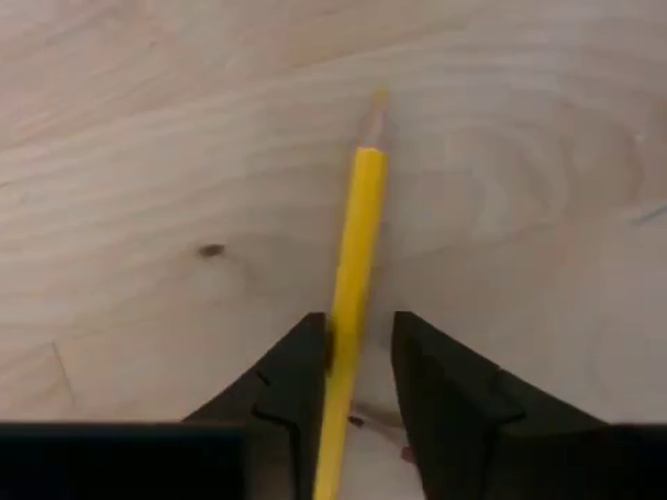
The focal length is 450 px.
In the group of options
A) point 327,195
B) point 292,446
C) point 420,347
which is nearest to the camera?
point 292,446

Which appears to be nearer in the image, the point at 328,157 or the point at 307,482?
the point at 307,482

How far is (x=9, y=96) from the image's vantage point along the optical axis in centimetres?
9.9

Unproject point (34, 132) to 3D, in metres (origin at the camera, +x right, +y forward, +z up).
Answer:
(-0.070, 0.100, 0.027)

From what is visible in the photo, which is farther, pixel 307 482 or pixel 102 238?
pixel 102 238

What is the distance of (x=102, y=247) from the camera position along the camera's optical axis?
0.105 meters

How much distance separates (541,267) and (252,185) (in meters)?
0.071

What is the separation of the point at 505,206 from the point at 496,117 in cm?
2.0

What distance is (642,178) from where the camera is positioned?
0.347 feet

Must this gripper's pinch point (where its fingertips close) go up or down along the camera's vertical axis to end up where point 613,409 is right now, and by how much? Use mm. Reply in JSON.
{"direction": "down", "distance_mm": 20}

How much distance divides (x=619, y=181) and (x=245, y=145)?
3.40 inches

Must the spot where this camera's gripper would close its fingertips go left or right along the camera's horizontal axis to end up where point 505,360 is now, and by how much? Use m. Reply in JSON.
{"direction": "right", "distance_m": 0.036}

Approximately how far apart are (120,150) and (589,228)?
0.364 feet

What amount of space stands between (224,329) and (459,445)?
61 mm

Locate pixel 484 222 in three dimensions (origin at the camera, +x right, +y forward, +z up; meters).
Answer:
(0.035, 0.106, 0.006)

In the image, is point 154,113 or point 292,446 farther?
point 154,113

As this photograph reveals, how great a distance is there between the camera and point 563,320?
11.0cm

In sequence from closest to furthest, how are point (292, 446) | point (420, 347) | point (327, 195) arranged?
point (292, 446) < point (420, 347) < point (327, 195)

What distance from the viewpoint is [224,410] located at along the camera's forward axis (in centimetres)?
6.0

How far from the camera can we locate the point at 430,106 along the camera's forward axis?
102 mm

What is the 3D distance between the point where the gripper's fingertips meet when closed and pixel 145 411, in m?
0.057

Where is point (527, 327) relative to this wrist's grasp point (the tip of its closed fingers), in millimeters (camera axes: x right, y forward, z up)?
(41, 1, 0)

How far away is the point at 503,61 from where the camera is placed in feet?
0.333

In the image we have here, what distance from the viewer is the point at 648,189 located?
10.6 cm

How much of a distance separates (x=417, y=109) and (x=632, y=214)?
56 millimetres

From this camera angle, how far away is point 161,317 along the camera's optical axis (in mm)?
107

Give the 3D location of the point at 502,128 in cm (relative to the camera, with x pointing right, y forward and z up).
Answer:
(3.8, 10.3, 2.8)
